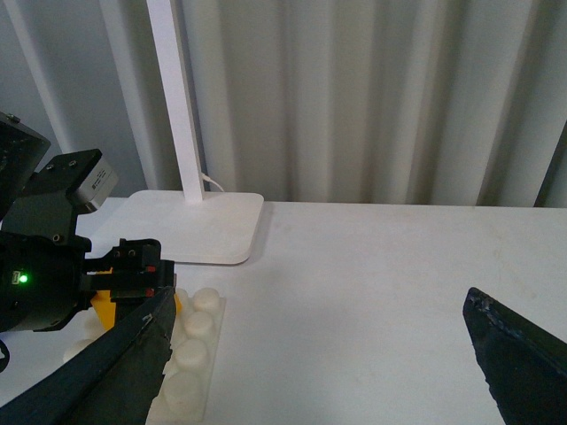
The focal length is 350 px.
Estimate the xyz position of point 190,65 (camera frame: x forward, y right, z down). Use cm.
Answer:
(50.7, -13.4, -21.8)

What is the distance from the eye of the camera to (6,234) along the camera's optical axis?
176 millimetres

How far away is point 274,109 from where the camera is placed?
0.555 metres

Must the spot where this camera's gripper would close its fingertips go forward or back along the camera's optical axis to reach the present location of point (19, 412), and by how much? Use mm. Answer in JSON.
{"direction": "back", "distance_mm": 42}

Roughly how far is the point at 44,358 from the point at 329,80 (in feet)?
1.539

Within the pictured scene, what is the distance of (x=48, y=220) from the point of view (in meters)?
0.203

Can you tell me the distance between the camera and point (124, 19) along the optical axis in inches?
19.21

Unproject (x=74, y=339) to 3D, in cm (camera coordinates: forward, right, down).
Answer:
(33.0, -19.7, 11.6)

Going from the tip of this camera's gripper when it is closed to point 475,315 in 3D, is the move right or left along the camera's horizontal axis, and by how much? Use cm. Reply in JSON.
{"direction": "right", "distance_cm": 4.4}

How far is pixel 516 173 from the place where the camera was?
21.44 inches

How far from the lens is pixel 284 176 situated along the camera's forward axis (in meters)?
0.617

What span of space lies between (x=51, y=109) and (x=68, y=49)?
0.103 m

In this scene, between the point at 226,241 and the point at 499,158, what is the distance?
0.446 metres

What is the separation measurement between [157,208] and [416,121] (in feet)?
1.326

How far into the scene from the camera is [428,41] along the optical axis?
462 millimetres

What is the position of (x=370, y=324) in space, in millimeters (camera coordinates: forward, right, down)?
(342, 84, 105)

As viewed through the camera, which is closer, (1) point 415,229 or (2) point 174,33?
(2) point 174,33

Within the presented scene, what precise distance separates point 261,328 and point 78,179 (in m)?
0.211

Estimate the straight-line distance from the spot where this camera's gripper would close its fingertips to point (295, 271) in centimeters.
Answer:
31.5

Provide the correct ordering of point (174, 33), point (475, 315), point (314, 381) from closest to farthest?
point (475, 315), point (314, 381), point (174, 33)

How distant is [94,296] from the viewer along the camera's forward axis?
0.225m

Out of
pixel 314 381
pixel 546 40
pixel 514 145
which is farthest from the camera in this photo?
pixel 514 145

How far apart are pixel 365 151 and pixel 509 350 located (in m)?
0.524

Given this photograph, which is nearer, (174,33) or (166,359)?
(166,359)

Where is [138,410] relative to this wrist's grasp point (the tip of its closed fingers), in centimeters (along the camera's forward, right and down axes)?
(-2.0, -4.1, 2.2)

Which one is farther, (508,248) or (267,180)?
(267,180)

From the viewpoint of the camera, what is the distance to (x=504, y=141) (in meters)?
0.541
